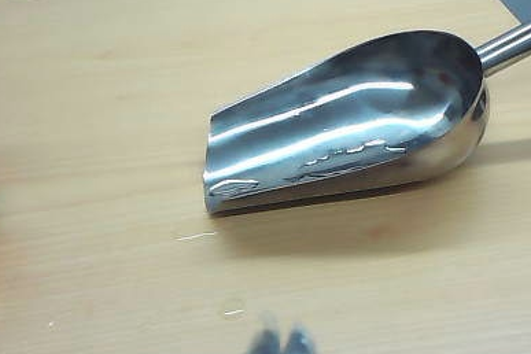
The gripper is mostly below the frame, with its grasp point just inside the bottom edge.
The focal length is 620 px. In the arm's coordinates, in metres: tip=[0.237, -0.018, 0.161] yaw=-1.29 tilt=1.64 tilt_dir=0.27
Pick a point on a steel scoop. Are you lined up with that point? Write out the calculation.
Steel scoop: pixel (356, 115)
Where the gripper would land if lowered straight down: below the picture
Gap right in the picture ~ 0.004 m
Gap up in the picture ~ 0.254 m
Picture right, in the arm's axes = (cos(yaw), sin(yaw)) = (cos(-1.29), sin(-1.29)) = (0.277, -0.961)
Picture up, in the arm's axes = (-sin(yaw), cos(yaw)) = (0.961, 0.277)
Move = gap right * picture right + gap up * picture up = 0.004 * (0.277, -0.961) + 0.254 * (0.961, 0.277) = (0.245, 0.067) m
Target = tip + move = (0.237, -0.018) + (0.245, 0.067) = (0.482, 0.049) m
Length of the move = sqrt(0.245**2 + 0.067**2) = 0.254 m
Lined up (within 0.02 m)? 0.254 >= 0.02, so no
